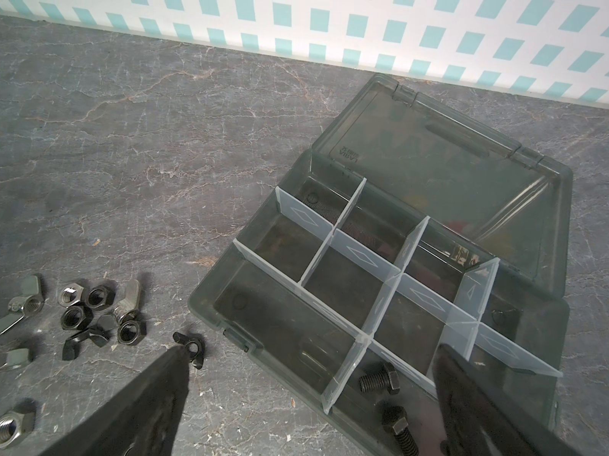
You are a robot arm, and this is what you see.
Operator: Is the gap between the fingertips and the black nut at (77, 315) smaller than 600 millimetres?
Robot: yes
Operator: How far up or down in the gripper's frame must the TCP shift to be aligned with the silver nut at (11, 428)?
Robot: down: 158 millimetres
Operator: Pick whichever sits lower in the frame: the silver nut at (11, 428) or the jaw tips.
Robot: the silver nut at (11, 428)
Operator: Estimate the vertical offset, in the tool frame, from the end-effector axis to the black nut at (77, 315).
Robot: down: 110 millimetres
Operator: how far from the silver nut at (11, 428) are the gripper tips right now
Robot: 306 millimetres
